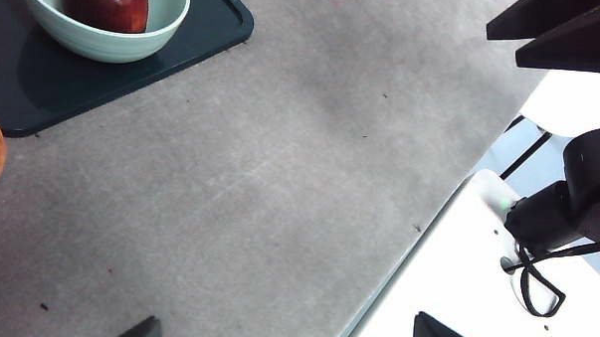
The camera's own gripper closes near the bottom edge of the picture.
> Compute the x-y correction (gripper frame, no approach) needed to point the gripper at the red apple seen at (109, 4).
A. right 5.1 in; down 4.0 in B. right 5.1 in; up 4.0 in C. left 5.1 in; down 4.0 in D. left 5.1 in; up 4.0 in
D.
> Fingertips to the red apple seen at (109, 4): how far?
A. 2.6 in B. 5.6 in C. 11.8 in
C.
